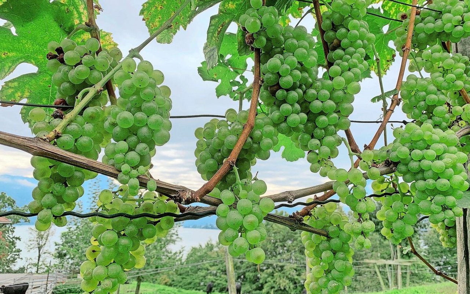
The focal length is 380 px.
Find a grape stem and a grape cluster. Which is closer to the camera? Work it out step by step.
Grape stem: at (239, 141), depth ≈ 37.4 cm
Grape cluster: at (75, 134), depth ≈ 33.9 cm
Compare the depths: 33.9 < 37.4
Closer: grape cluster
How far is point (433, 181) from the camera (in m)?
0.398
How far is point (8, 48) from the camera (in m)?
0.442
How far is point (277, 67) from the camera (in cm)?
39.7
